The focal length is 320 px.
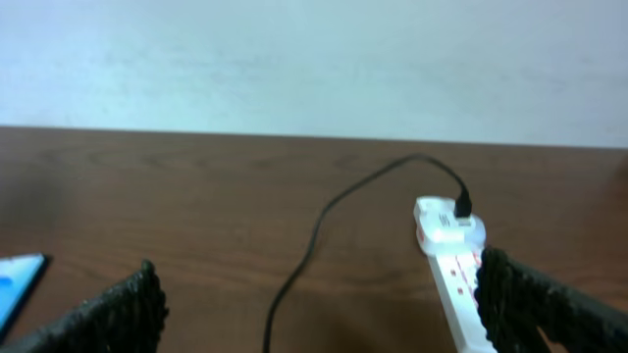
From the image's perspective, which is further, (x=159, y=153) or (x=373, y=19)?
(x=159, y=153)

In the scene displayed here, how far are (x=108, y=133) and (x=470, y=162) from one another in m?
0.700

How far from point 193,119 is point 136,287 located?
59.3cm

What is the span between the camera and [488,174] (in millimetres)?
531

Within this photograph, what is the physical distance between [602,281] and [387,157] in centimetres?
32.8

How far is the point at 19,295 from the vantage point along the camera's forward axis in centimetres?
33.1

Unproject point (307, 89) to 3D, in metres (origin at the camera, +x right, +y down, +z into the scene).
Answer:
(-0.006, -0.155, 0.580)

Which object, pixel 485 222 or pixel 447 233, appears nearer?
pixel 447 233

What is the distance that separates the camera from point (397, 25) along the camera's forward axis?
1.679 feet

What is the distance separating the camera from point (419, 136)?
0.620m

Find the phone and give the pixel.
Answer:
(15, 279)

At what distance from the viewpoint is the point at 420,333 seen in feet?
1.006

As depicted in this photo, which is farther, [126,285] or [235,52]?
[235,52]

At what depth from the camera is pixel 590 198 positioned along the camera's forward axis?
477 millimetres

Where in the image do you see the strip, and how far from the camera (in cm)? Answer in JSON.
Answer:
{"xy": [446, 270], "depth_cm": 33.8}

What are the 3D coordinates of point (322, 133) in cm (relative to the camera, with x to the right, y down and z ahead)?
(2.2, -8.1, 62.8)

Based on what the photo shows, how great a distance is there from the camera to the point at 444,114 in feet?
1.942

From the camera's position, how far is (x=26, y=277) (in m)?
0.347

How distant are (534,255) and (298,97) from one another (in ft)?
1.421
